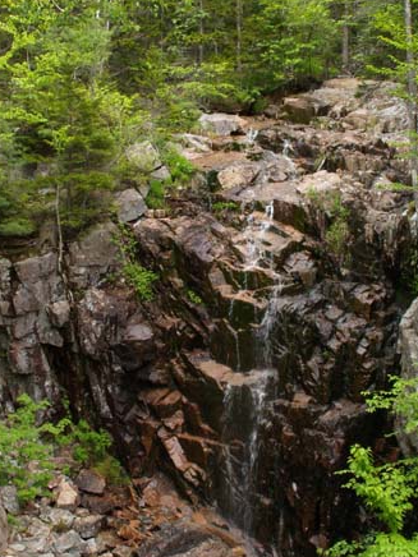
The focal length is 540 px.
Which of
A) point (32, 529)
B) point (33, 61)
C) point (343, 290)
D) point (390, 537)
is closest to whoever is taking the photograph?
point (390, 537)

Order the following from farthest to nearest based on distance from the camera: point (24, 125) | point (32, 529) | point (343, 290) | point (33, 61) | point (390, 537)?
point (33, 61)
point (24, 125)
point (343, 290)
point (32, 529)
point (390, 537)

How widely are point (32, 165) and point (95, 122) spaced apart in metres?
3.82

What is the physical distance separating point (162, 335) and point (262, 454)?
356 centimetres

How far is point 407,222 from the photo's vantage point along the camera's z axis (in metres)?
12.3

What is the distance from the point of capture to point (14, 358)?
1321cm

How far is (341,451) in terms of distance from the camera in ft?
35.2

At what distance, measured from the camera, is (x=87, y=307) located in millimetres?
13386

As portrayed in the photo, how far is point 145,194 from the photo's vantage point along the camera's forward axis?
48.7ft

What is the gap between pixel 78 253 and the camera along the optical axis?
45.8 feet

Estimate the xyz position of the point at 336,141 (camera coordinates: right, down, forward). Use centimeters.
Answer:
(392, -421, 1602)

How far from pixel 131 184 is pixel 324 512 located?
9460mm

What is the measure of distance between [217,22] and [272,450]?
17707mm

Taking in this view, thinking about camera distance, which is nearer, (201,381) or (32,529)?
(32,529)

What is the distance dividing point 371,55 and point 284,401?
11.1m

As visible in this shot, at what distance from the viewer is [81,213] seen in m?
13.7

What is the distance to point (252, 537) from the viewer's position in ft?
37.1

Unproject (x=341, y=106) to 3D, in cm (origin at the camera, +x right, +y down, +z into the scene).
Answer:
(466, -602, 1820)

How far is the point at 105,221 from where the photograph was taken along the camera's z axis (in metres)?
14.4

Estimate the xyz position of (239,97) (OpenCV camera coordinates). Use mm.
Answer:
(1163, -6860, 19738)

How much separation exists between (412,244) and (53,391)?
9.24 meters

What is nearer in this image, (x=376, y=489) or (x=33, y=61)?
(x=376, y=489)
